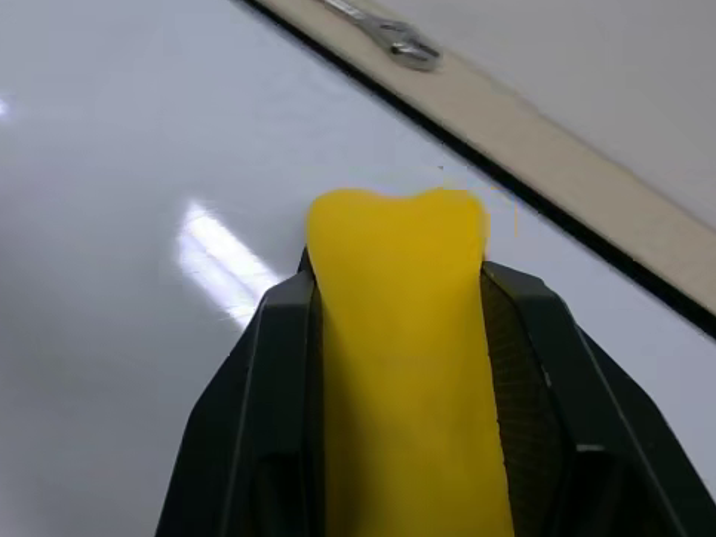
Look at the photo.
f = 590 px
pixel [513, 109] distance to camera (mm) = 143
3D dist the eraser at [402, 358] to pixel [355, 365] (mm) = 7
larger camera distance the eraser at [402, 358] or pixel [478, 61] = pixel [478, 61]
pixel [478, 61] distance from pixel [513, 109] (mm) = 18
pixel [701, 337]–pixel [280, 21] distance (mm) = 121
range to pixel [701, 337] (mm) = 117
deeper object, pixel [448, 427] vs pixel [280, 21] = pixel [280, 21]
